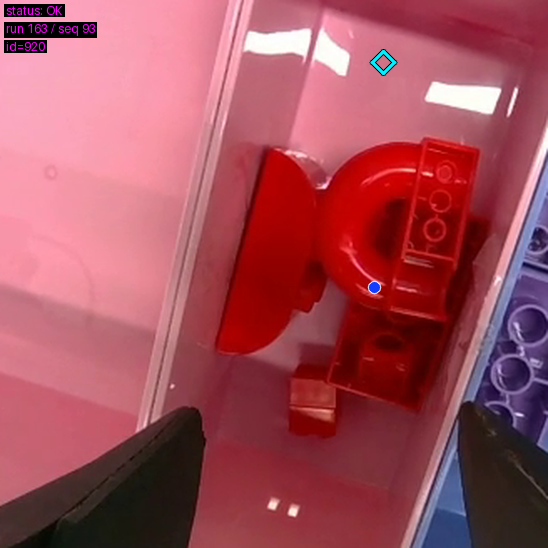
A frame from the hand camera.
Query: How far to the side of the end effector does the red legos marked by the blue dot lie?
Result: Right by 0.012 m.
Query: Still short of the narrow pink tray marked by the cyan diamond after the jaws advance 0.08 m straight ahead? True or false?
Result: True.
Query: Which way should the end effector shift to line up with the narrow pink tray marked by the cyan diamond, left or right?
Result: Right.
